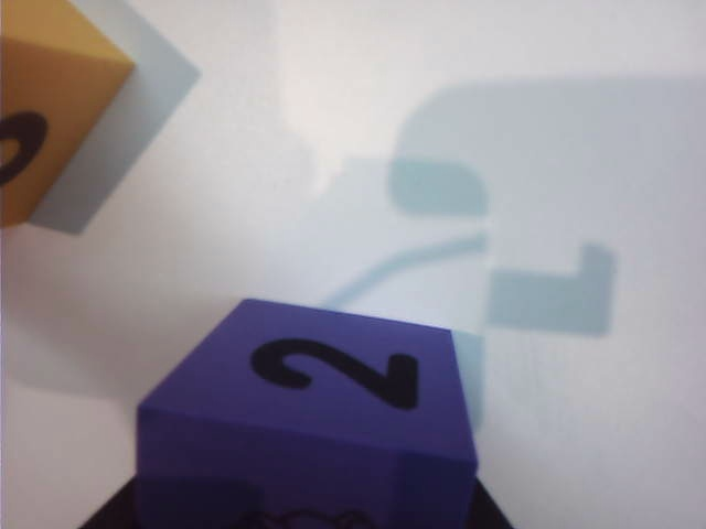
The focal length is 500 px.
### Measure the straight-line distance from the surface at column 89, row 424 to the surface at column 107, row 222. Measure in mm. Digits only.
60

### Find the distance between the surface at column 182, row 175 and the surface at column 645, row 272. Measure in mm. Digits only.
108

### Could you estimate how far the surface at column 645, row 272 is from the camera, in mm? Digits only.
111

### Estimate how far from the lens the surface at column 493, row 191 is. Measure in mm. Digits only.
111

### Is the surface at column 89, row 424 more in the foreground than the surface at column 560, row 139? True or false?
False.

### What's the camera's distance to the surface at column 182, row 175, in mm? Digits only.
119

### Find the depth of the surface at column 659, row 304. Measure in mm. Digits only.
113

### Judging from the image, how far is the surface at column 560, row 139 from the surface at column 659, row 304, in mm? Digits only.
44

